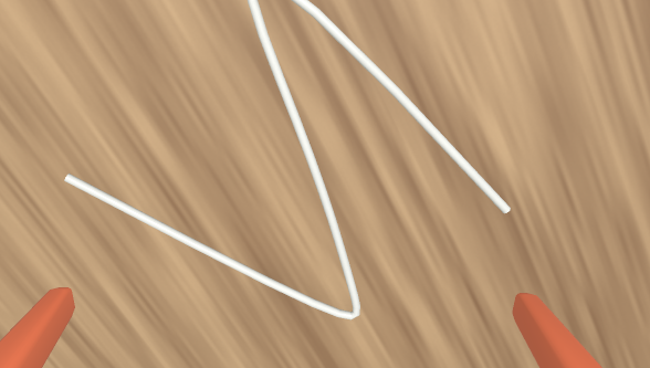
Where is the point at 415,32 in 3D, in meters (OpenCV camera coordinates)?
(0.028, -0.048, 0.173)

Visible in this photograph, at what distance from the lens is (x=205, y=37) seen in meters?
0.173

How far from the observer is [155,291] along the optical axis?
0.691 feet

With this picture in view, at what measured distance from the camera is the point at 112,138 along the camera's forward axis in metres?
0.186

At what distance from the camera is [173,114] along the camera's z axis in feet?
0.599

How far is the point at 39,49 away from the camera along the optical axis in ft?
0.568

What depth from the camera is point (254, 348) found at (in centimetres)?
22.2

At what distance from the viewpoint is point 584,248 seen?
205mm

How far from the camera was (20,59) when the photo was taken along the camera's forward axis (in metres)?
0.174

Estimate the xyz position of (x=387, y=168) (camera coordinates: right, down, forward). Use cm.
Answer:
(2.2, -0.5, 19.1)

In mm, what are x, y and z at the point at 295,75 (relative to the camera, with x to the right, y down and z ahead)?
(-10, -36, 178)

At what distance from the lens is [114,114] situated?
18.2cm
